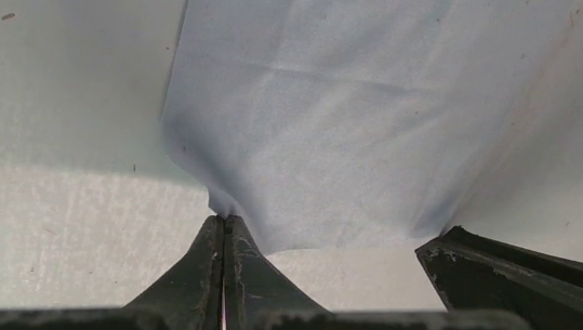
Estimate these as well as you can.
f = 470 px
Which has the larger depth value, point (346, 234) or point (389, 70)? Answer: point (346, 234)
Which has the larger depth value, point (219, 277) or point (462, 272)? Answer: point (462, 272)
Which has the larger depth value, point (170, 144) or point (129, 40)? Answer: point (170, 144)
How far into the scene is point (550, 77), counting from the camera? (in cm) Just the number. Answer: 20.0
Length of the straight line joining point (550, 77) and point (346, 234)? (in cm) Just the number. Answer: 10.2
